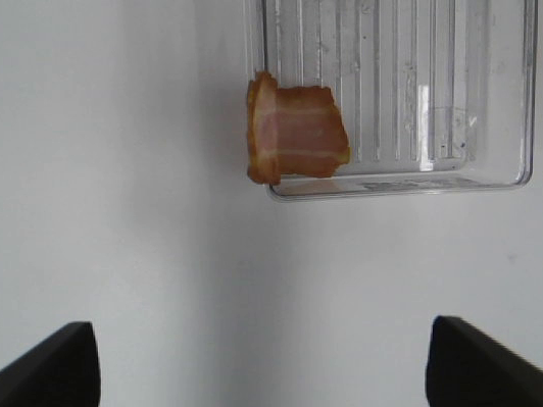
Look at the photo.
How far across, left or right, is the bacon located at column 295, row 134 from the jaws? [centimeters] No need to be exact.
right: 2
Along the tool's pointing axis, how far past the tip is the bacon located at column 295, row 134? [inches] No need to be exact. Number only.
7
